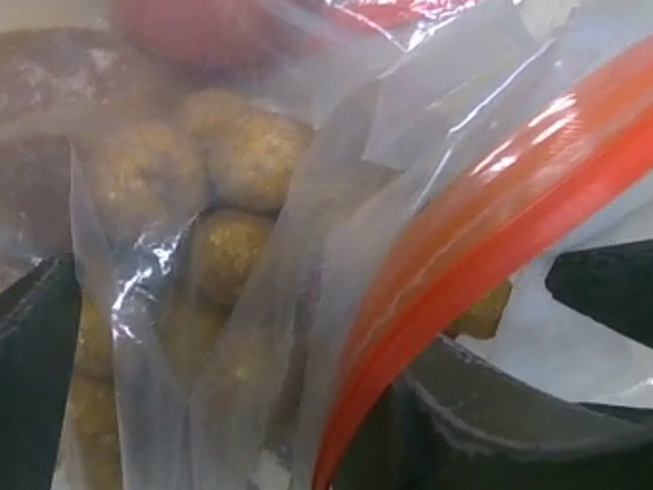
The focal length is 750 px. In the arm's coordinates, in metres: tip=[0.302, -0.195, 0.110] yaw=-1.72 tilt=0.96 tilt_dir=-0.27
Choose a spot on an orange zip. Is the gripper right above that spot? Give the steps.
Orange zip: at (382, 345)
Spot straight below the gripper: (188, 265)
Offset right in the picture ≈ 0.015 m
Offset up in the picture ≈ -0.007 m
Picture right, in the arm's axes = (cos(yaw), sin(yaw)) = (cos(-1.72), sin(-1.72)) = (-0.149, -0.989)
Picture up, in the arm's axes = (-sin(yaw), cos(yaw)) = (0.989, -0.149)
Move = offset right · picture right + offset up · picture up = 0.015 · (-0.149, -0.989) + (-0.007) · (0.989, -0.149) = (-0.009, -0.014) m
New position = tip + move = (0.302, -0.195) + (-0.009, -0.014) = (0.293, -0.209) m
Length of the move = √((-0.009)² + (-0.014)²) = 0.017 m
Lined up (within 0.02 m)? 0.017 < 0.02, so yes
